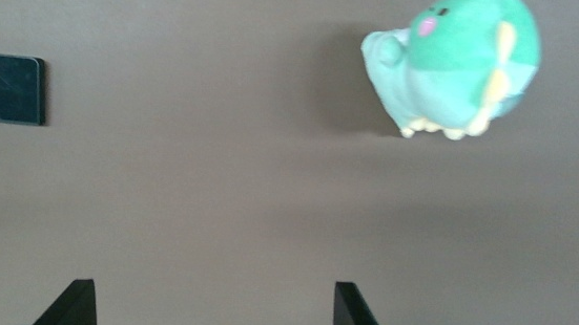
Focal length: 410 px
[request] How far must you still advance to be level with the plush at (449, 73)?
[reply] Along where the gripper points, the separation between its tips and the plush at (449, 73) is 7.5 in.
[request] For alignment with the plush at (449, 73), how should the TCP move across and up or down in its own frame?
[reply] In the gripper's frame, pointing the fingers straight at the plush at (449, 73) calls for a shift of 7.3 in right and 3.9 in up.
